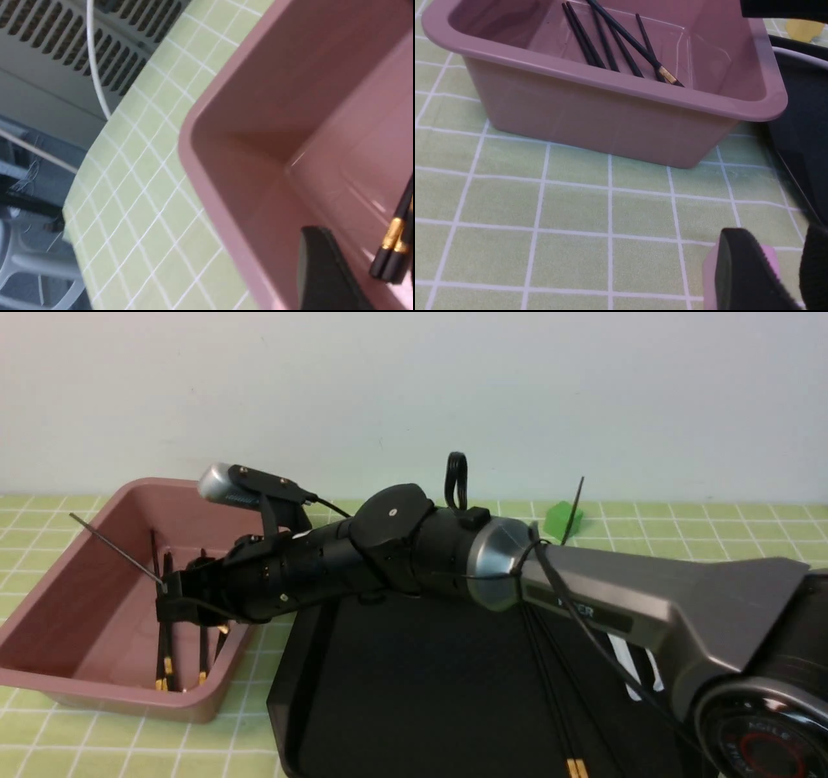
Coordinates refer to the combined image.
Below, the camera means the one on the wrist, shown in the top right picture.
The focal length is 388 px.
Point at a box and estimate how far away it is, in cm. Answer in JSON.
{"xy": [607, 112], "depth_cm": 24.8}
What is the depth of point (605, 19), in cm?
42.5
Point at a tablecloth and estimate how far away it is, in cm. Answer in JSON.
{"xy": [500, 206], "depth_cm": 24.8}
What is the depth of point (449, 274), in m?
0.211
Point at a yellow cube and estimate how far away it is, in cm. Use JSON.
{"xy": [803, 29], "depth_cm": 50.8}
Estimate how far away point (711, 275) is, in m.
0.241
